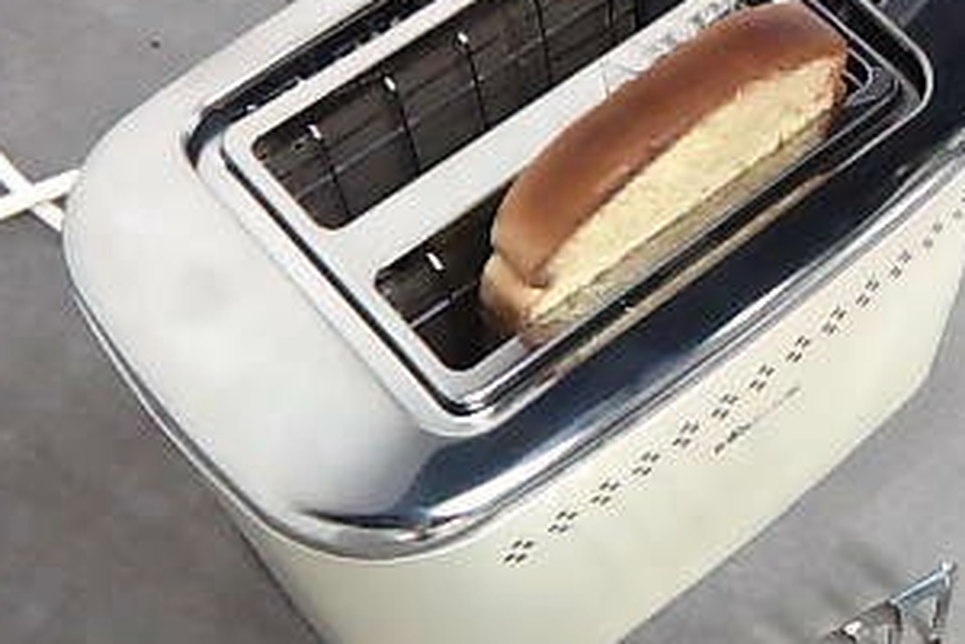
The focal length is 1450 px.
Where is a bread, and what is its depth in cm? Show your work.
Location: (745, 97)
Edges: (482, 290), (836, 29)
Size in the image = √((836 − 482)² + (290 − 29)²) = 440 px
Real size ≈ 10.9 cm
Distance = focal length × real size ÷ size in the image = 1450 × 10.9 ÷ 440 = 35.9 cm
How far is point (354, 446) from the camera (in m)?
0.34
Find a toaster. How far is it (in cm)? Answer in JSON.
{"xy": [466, 498], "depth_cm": 33.4}
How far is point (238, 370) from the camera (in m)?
0.34
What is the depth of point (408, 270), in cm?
36.3
